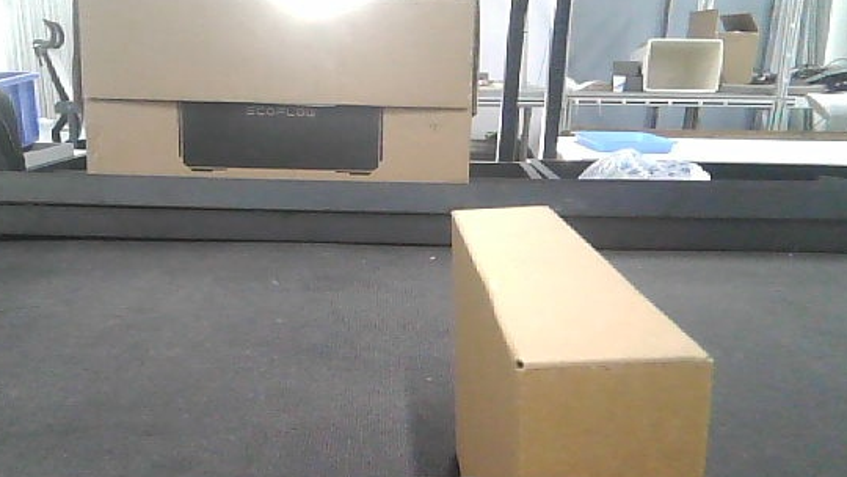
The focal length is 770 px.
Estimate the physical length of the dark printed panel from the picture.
24.0 cm
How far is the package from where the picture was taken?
21.7 cm
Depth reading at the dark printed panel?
93.8 cm
